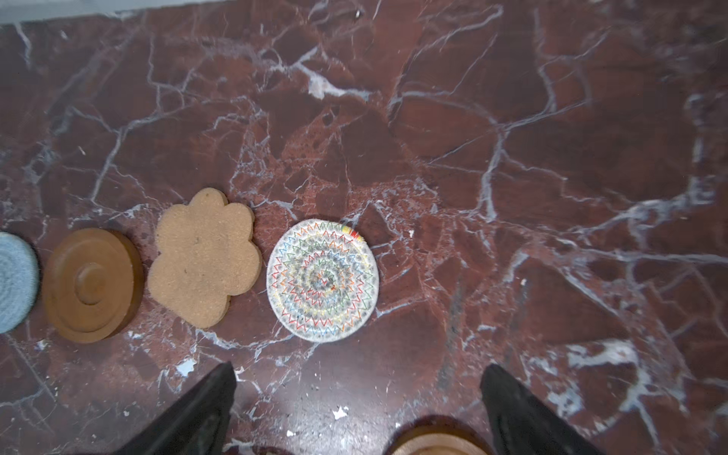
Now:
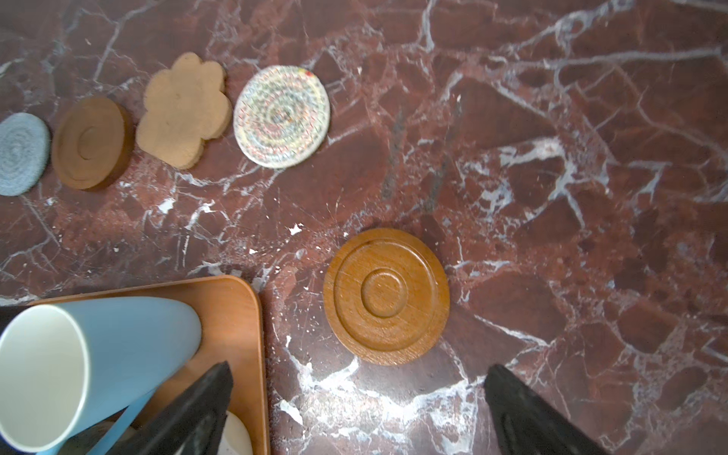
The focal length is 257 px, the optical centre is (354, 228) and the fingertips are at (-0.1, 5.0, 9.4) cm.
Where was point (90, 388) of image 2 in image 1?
out of view
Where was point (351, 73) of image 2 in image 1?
[401, 235]
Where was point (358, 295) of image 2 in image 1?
out of view
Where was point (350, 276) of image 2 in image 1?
out of view
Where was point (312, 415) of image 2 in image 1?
out of view
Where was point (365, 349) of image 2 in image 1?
out of view
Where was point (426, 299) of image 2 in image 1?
out of view
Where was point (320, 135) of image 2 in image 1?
[369, 312]
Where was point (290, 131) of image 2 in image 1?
[333, 302]
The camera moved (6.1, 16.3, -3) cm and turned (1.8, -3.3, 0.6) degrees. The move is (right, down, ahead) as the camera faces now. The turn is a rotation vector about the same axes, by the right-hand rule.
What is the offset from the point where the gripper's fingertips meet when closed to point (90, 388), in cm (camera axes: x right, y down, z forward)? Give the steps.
Match in image 1: out of view, so can't triangulate
Estimated depth: about 15.6 cm
Right of the camera: about -16.0 cm
Down from the camera: about 9.1 cm
From the fingertips = (right, down, depth) - fingertips = (-16.0, 9.1, 15.6) - (-0.1, 5.0, 9.4) = (-15.9, 4.1, 6.2) cm
Would the fingertips close on that exact spot? no
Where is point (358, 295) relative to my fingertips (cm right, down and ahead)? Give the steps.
Match in image 1: out of view, so can't triangulate
Estimated depth: about 23.1 cm
Right of the camera: about 0.4 cm
Down from the camera: about 5.6 cm
From the fingertips = (right, down, depth) - fingertips = (0.4, 5.6, 23.1) - (-0.1, 5.0, 9.4) = (0.5, 0.6, 13.7) cm
Would the fingertips close on that exact spot? no
